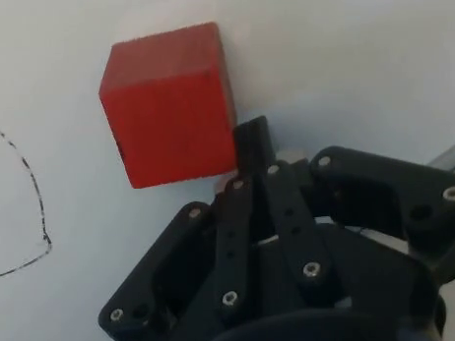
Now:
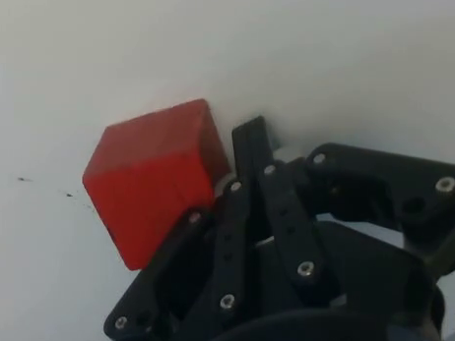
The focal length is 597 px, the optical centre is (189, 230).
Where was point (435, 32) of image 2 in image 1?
out of view
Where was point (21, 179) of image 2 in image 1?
out of view
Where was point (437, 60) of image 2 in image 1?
out of view
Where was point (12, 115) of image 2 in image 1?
out of view
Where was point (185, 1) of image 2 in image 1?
out of view
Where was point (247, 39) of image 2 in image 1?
out of view
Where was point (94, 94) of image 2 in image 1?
out of view
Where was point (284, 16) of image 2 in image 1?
out of view
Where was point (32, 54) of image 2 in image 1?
out of view
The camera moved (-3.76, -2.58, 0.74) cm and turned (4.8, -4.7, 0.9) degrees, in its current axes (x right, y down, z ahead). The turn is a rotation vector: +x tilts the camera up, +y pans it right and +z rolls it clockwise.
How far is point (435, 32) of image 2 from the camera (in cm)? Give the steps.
In image 1: out of view, so can't triangulate
Depth by eye ≈ 23.6 cm
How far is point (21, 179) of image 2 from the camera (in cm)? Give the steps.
In image 1: out of view, so can't triangulate
Depth by eye ≈ 29.6 cm
